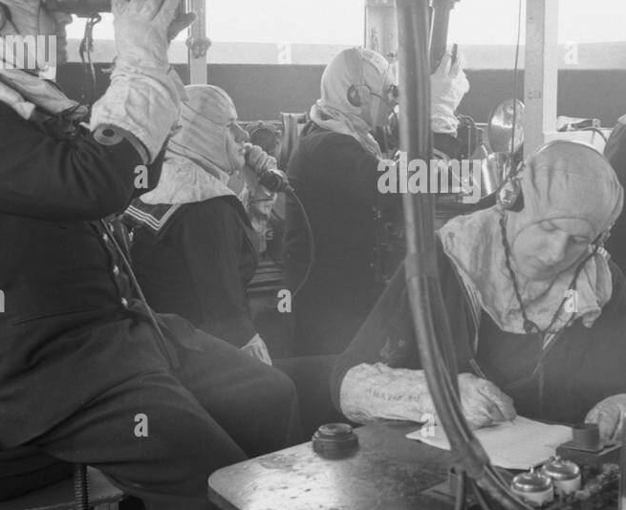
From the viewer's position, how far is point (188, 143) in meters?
3.41

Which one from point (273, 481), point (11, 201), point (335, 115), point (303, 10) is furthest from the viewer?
point (303, 10)

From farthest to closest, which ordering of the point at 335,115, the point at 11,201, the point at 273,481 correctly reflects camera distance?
the point at 335,115, the point at 11,201, the point at 273,481

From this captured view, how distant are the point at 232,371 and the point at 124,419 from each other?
525 millimetres

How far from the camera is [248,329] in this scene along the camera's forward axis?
298 centimetres

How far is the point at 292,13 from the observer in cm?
479

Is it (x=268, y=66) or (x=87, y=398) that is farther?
(x=268, y=66)

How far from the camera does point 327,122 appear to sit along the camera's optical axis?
12.0 ft

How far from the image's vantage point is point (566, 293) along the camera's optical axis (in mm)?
2039

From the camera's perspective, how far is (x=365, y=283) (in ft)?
11.2

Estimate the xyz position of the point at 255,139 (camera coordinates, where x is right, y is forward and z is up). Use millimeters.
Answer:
(-255, 4442, 524)

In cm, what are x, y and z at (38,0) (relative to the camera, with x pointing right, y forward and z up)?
(-53, 195, 50)

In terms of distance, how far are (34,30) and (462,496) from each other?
1.35 metres

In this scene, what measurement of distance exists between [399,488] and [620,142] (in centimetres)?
178

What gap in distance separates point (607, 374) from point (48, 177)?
3.91 feet

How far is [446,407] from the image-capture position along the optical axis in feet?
3.24

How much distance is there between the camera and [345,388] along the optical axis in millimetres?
1882

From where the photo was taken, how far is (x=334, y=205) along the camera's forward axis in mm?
3398

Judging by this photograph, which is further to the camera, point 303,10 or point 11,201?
point 303,10

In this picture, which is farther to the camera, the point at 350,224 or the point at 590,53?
the point at 590,53

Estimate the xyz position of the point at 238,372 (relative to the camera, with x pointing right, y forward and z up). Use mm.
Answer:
(-170, 2303, -274)

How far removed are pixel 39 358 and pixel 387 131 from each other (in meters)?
2.54

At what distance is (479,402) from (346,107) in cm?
241
